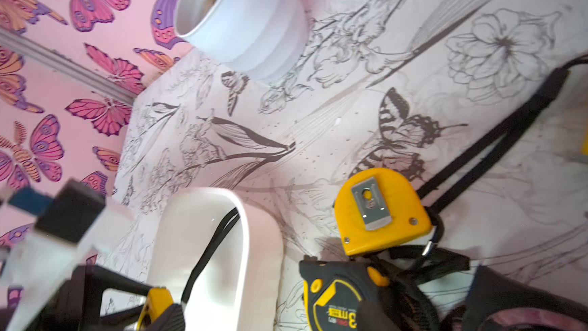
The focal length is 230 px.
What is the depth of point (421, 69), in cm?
18.5
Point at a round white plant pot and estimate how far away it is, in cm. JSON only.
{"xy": [252, 30], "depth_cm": 22.0}
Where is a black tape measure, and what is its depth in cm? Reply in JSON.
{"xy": [340, 283], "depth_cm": 15.8}
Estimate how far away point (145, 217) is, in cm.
48.3
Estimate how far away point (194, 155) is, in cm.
40.2
